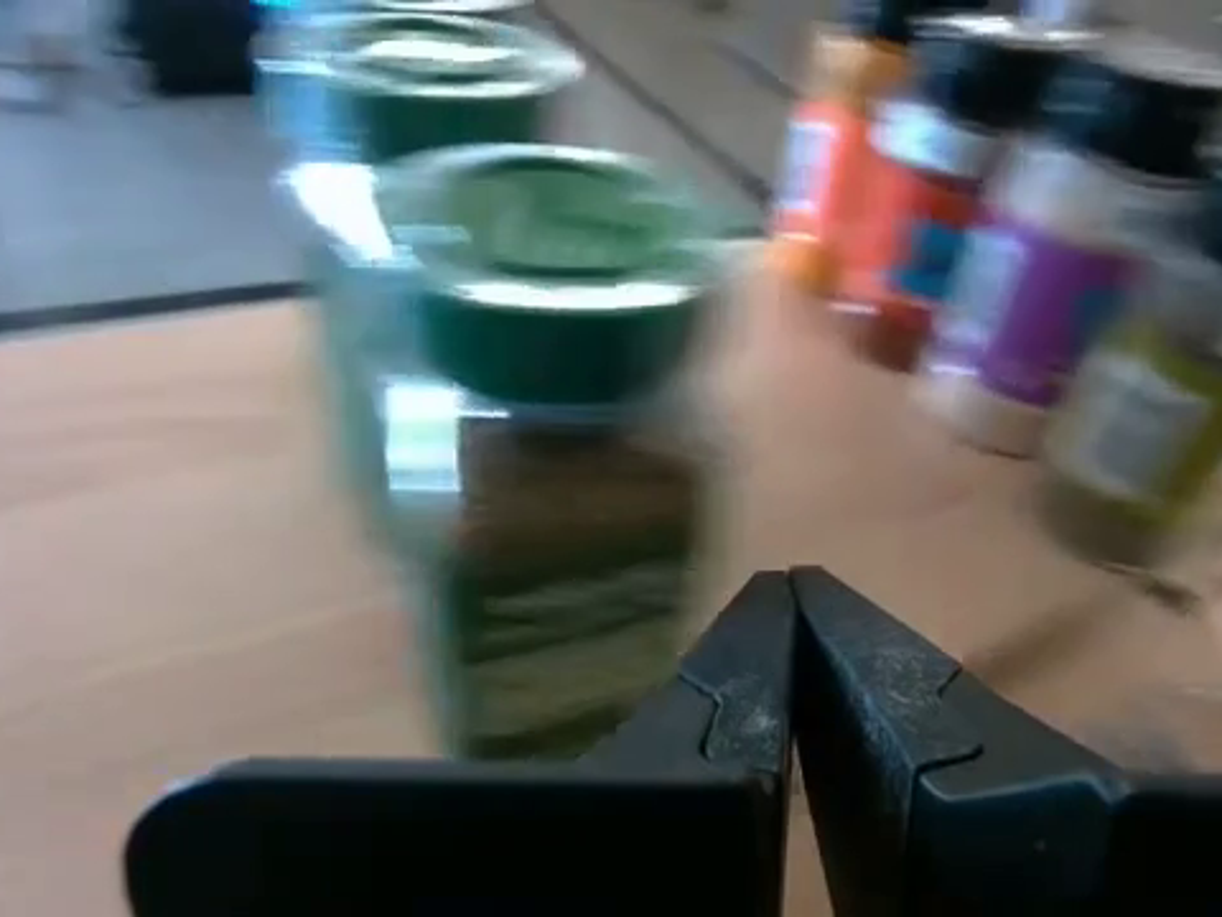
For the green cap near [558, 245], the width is 3.4 cm.
